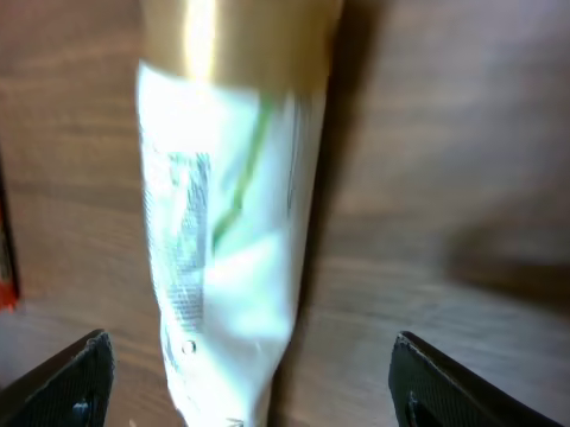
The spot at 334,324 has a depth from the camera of 14.1 cm.
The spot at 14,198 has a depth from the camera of 27.3 cm.
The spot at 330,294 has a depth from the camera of 13.8 cm.
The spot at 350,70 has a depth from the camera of 11.3 cm.
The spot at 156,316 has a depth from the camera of 20.5 cm.
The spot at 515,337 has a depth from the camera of 10.9 cm.
